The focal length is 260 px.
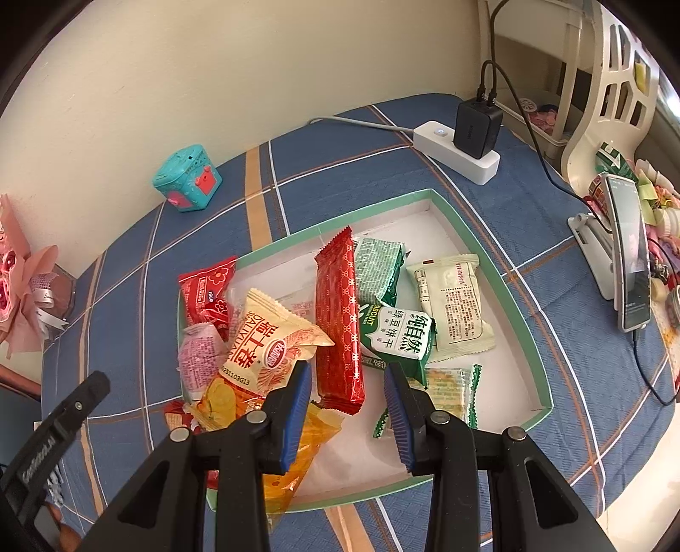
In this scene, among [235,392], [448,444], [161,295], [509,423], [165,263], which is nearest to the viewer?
[448,444]

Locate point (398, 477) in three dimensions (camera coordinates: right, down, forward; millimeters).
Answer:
(42, 139, 166)

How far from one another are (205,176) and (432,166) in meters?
0.328

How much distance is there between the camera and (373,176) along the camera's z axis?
0.296 meters

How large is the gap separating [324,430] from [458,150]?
326mm

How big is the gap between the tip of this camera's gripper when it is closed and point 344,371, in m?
0.024

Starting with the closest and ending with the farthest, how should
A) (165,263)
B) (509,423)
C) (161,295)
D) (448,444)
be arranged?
(448,444) < (509,423) < (161,295) < (165,263)

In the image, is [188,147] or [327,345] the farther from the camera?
[188,147]

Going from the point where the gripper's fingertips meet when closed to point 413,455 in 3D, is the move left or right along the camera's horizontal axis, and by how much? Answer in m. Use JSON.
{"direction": "right", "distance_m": 0.019}

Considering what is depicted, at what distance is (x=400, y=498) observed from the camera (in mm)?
159

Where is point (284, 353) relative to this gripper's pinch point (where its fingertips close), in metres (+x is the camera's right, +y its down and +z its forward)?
(-0.035, -0.006, 0.014)

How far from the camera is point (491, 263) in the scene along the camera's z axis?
193 mm

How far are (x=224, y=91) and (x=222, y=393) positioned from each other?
0.437 meters

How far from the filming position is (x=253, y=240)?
0.953ft

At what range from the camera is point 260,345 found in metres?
0.141

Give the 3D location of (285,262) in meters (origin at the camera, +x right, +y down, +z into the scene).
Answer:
(-0.061, -0.038, 0.267)

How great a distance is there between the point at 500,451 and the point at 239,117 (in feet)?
1.665

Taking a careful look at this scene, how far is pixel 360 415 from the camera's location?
19.4cm

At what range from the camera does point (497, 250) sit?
22.9cm

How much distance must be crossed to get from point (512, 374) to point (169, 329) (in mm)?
366

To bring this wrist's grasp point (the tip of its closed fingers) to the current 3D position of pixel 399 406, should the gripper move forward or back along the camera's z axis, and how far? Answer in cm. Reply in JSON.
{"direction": "back", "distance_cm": 4.3}

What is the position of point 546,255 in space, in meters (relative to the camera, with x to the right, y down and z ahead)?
(0.215, -0.046, 0.214)

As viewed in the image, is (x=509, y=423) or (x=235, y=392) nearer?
(x=235, y=392)

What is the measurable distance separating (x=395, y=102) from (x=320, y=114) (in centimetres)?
14.3

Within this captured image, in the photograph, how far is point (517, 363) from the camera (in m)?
0.181

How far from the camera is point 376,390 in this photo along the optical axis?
19.9cm
